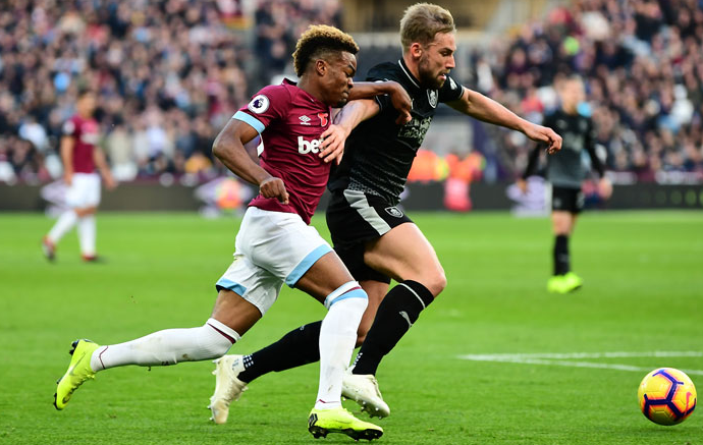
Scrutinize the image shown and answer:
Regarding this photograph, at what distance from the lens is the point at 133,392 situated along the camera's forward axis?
15.6 metres

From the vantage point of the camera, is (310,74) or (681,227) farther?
(681,227)

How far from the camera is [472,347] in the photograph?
20061 millimetres

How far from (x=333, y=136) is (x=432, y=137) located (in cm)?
6329

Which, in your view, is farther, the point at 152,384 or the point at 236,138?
the point at 152,384

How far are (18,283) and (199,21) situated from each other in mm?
46833

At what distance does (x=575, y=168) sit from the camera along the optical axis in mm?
29930

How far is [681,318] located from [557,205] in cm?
564

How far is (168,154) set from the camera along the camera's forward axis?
6670 centimetres

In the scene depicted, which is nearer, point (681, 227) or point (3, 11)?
point (681, 227)

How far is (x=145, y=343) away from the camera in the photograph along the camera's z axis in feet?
41.5

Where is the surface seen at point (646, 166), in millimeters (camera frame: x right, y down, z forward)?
(8577, -1630, 71915)

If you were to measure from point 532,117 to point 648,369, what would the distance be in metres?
52.8

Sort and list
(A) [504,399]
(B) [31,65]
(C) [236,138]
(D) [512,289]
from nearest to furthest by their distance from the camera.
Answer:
1. (C) [236,138]
2. (A) [504,399]
3. (D) [512,289]
4. (B) [31,65]

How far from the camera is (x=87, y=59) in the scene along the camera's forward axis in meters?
70.3

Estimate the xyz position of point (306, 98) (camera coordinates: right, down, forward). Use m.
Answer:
(-0.23, -0.63, 12.55)

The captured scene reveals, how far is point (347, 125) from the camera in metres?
12.9

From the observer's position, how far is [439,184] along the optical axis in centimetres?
6787

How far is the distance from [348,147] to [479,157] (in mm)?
56659

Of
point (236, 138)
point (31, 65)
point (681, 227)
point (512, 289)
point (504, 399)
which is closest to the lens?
point (236, 138)

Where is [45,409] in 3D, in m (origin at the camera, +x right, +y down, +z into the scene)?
(-1.75, 1.07, 14.15)

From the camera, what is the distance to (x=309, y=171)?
12.6 m

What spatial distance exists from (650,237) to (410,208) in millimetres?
18245
